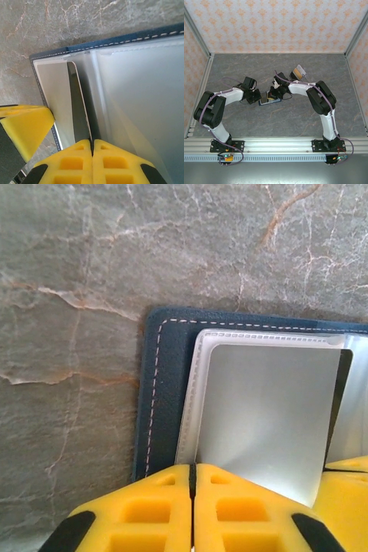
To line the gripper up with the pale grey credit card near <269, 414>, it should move 2.4 centimetres to the right and 1.8 centimetres up.
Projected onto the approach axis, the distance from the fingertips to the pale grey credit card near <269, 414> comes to 1.0 centimetres.
